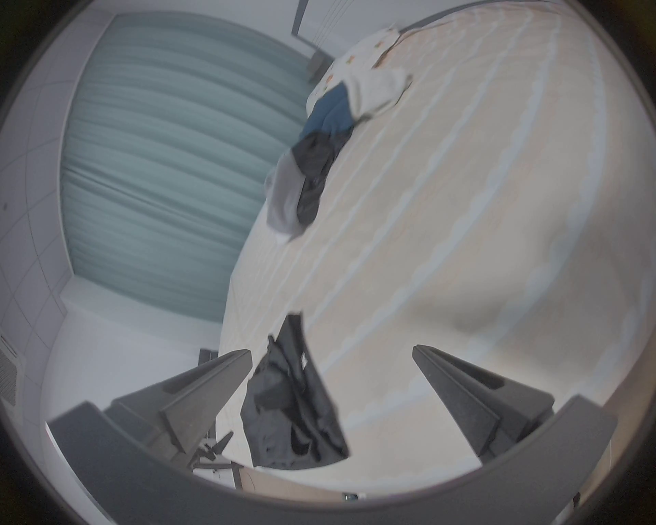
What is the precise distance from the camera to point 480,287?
104mm

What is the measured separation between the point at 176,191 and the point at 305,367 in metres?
1.817

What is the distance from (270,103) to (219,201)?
94.1 centimetres

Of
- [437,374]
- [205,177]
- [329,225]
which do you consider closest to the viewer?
[437,374]

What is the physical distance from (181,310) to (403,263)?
2.902m

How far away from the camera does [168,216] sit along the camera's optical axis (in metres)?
1.307

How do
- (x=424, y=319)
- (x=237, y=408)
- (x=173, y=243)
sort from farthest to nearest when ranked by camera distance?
1. (x=173, y=243)
2. (x=237, y=408)
3. (x=424, y=319)

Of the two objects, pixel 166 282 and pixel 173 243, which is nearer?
pixel 173 243

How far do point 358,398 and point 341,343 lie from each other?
65mm

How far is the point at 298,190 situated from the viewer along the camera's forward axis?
0.383 m

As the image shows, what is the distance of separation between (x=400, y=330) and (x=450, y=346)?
0.155 ft

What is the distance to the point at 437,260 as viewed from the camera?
0.141 meters

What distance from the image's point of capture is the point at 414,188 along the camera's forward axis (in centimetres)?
18.2

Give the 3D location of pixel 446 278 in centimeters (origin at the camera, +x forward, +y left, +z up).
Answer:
(12.9, -9.8, -1.2)

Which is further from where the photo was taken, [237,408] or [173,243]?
[173,243]

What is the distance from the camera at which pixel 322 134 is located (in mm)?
378

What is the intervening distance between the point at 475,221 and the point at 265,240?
2.337 feet

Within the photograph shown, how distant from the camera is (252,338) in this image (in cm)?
48.4

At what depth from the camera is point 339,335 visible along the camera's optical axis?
210 millimetres

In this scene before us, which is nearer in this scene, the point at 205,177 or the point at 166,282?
the point at 205,177

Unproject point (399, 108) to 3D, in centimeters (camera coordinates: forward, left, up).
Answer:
(24.6, -13.1, 28.2)

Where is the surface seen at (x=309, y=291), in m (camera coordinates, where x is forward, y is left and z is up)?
(0.301, 0.031, -0.048)

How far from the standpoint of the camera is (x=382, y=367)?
0.148 m
